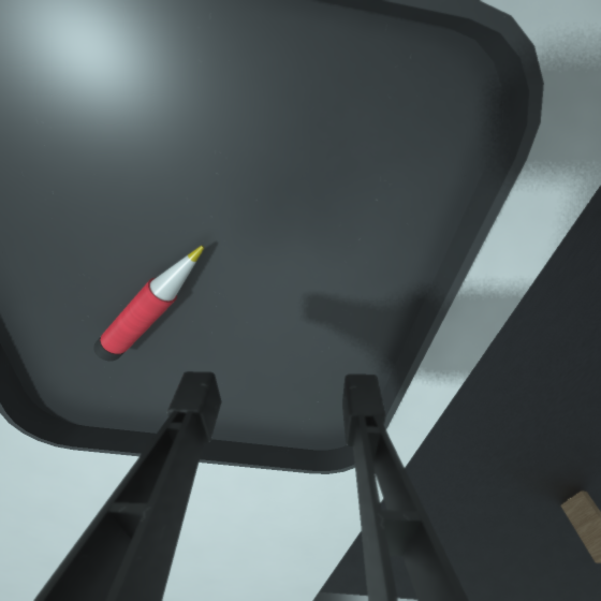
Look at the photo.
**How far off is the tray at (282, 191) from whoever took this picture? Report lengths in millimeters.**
136 millimetres

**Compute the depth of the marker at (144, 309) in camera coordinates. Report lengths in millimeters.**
154 millimetres

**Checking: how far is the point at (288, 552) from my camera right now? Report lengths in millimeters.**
377 millimetres

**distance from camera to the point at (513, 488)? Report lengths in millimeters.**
2156 millimetres

